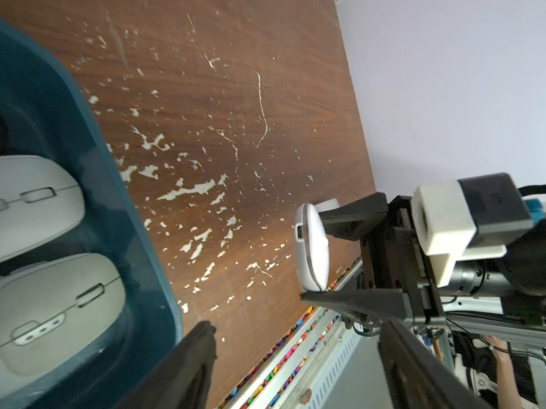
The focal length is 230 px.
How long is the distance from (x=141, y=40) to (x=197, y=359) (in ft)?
0.95

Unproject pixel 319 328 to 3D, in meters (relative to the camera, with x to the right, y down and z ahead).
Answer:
(0.083, 0.201, 0.395)

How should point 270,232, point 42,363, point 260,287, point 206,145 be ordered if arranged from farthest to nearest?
point 270,232, point 260,287, point 206,145, point 42,363

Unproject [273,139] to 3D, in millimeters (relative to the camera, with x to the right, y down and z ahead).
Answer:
(3, -100, 378)

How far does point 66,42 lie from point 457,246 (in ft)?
1.05

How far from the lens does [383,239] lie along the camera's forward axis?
0.19 m

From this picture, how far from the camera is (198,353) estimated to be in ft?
0.28

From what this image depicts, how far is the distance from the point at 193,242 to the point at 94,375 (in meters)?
0.12

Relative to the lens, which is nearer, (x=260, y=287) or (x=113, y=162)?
(x=113, y=162)

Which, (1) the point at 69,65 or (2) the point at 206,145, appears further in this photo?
(2) the point at 206,145

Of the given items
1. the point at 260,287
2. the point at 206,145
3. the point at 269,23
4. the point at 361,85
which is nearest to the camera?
the point at 206,145

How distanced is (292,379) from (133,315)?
24.8cm

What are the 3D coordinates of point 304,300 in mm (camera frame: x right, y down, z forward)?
(25, 69, 176)

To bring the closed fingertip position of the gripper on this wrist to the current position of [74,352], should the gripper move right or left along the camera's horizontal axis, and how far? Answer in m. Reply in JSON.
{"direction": "left", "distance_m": 0.133}

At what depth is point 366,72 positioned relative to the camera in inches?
26.03

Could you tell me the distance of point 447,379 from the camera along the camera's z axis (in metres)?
0.06

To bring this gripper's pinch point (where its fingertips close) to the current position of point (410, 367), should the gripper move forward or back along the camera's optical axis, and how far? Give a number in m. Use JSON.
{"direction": "back", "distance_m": 0.026}

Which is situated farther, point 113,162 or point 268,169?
point 268,169

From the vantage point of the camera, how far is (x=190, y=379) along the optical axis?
0.260 feet

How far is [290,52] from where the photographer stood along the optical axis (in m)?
0.45

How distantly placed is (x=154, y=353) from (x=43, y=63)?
188mm

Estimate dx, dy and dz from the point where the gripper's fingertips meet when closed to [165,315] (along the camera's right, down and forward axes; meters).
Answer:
(-0.087, 0.028, 0.083)

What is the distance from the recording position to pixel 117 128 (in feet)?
0.74

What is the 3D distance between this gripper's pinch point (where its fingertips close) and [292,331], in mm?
294

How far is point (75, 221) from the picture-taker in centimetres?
18.0

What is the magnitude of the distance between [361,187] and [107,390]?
589mm

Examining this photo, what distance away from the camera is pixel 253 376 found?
11.72 inches
